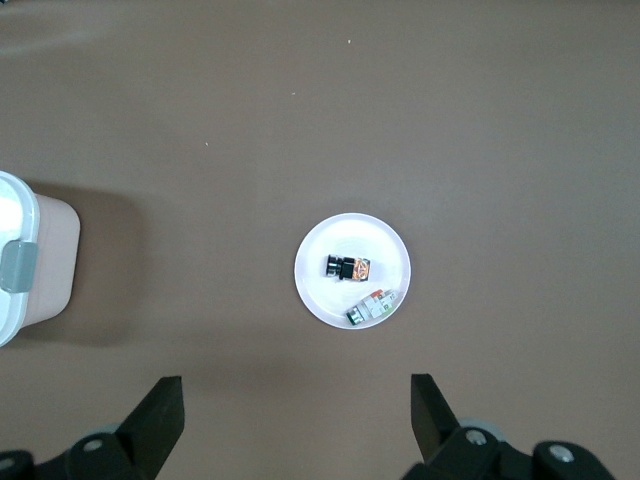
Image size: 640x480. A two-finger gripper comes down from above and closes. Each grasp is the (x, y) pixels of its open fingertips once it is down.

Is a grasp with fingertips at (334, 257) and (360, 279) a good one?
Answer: No

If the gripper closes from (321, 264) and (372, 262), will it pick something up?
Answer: Yes

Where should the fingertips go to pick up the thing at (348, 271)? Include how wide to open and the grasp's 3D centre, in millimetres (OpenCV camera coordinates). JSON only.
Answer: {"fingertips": [[345, 285], [349, 251]], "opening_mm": 55, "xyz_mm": [40, 43, 626]}

